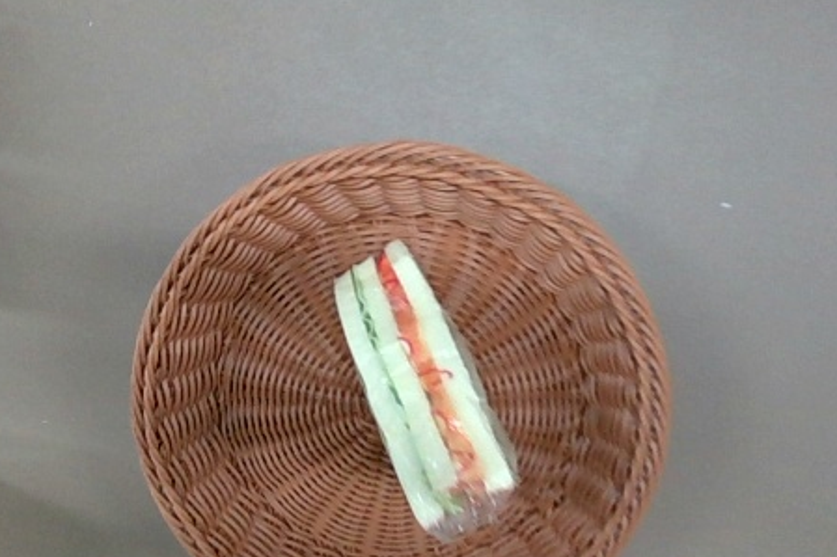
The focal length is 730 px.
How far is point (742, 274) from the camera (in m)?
0.41
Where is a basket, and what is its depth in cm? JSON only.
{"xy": [258, 462], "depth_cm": 45.5}
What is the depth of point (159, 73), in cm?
40.5
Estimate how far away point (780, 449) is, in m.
0.44
